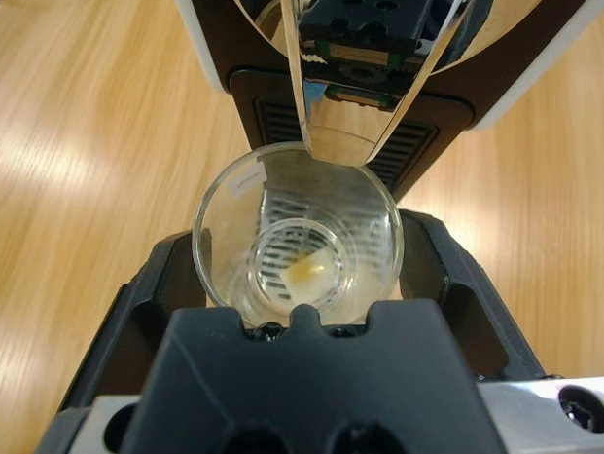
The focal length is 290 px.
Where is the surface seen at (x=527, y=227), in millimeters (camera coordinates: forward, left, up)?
(211, -166, 0)

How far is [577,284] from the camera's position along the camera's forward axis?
19.8 centimetres

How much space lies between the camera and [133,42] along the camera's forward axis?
0.26m

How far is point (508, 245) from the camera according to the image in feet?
0.68

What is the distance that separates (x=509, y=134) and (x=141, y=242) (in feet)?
0.97

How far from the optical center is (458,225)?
0.21 m

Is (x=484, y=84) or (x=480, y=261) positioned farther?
(x=480, y=261)

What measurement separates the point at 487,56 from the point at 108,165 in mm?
248

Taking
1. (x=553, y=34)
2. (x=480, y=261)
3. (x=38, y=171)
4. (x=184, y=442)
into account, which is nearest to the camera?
(x=184, y=442)

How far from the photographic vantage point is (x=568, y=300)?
0.639ft

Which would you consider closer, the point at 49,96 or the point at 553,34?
the point at 553,34

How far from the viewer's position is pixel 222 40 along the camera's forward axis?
3.55 inches

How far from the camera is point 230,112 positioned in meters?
0.24

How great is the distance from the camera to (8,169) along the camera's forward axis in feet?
0.74

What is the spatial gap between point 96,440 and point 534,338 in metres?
0.24

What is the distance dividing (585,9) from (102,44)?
33.0 centimetres

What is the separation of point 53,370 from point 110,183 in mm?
135

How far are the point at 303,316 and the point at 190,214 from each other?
17.8 centimetres

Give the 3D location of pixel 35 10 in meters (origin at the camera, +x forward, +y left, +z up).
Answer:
(0.276, 0.256, 0.208)

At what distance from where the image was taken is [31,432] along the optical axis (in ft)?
0.57

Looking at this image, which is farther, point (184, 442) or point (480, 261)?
point (480, 261)

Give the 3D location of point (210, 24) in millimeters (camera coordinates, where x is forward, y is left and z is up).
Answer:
(86, 26, 58)

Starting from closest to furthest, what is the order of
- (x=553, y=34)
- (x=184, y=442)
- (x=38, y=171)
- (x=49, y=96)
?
(x=184, y=442), (x=553, y=34), (x=38, y=171), (x=49, y=96)
